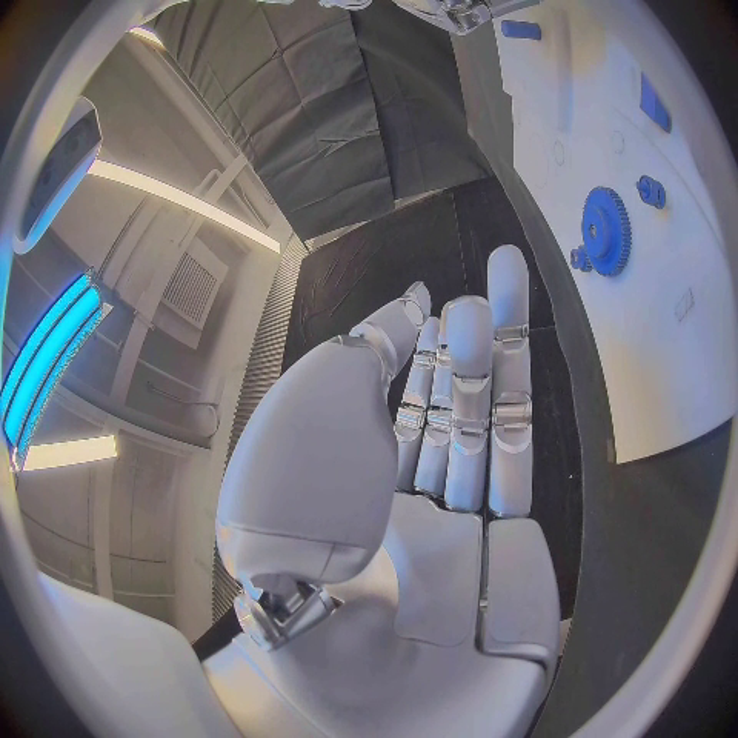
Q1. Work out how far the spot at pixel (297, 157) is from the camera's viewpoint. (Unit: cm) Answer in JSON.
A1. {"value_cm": 88.3}

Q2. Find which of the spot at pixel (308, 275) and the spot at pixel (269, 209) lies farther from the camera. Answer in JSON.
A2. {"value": "spot at pixel (269, 209)"}

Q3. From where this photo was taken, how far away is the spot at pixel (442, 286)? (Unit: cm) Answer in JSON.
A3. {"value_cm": 80.8}

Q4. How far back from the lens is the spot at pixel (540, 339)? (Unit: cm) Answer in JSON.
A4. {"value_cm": 58.1}

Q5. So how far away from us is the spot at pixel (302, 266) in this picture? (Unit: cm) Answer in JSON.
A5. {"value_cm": 139.1}

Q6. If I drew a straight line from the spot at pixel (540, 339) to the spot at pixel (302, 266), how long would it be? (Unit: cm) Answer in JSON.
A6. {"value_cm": 146.1}

